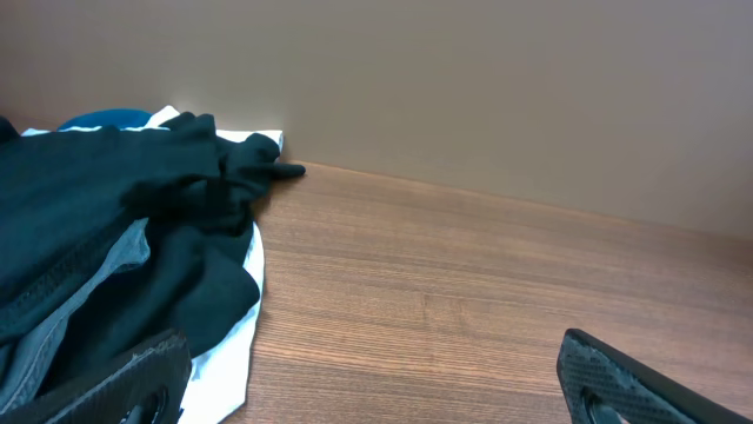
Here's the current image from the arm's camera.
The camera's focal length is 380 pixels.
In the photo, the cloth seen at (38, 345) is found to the left of the gripper.
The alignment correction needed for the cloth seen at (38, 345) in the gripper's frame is 0.187 metres left and 0.086 metres down.
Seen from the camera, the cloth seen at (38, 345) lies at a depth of 0.209 metres.
